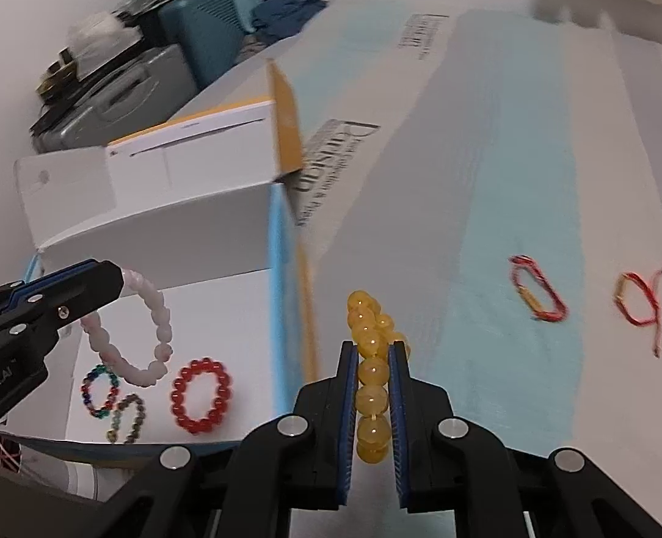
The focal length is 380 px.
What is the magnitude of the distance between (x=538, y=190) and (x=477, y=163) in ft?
0.318

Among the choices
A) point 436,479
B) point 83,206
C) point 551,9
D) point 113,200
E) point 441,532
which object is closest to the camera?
point 436,479

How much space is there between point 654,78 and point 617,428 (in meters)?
0.857

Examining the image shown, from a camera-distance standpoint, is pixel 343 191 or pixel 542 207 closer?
pixel 542 207

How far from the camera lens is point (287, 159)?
1.321ft

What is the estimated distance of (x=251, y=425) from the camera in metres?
0.325

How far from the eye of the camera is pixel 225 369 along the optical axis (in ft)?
1.200

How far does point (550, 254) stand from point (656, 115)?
51.4 centimetres

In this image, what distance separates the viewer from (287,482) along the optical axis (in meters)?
0.066

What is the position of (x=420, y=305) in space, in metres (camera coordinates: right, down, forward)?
(0.089, 0.036, 0.367)

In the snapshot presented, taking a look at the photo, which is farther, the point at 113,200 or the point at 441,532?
the point at 113,200

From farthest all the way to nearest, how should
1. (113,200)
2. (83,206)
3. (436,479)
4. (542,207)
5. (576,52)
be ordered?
(576,52) > (113,200) > (83,206) > (542,207) > (436,479)

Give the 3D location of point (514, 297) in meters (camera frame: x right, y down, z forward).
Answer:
(0.183, 0.030, 0.346)

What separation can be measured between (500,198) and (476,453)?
0.439 metres

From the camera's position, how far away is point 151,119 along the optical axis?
2.790ft

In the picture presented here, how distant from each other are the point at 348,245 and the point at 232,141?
0.887ft

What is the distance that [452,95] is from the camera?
2.057 feet

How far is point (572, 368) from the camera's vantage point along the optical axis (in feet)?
0.939

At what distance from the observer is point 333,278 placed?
0.408m

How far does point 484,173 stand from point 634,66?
64.7 centimetres

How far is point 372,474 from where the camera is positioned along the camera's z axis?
11.00 inches

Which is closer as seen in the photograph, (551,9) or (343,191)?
(343,191)

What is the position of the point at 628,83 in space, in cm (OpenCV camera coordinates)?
(65.1, -41.9, 56.5)
